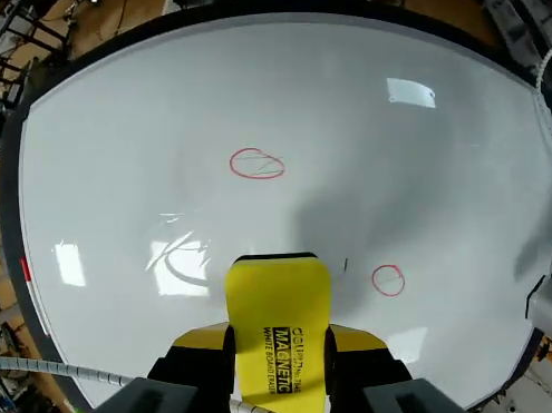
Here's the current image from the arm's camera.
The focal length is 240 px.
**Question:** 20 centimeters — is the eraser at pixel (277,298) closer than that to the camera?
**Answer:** Yes

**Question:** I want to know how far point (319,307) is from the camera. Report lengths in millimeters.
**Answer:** 92 millimeters

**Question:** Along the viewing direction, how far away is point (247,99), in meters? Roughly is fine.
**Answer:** 0.18 meters

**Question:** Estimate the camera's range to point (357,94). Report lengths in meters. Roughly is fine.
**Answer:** 0.18 meters

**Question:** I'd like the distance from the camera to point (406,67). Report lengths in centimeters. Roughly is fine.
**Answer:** 18 centimeters

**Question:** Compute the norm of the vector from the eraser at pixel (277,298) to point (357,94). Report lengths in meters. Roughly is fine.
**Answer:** 0.18 meters

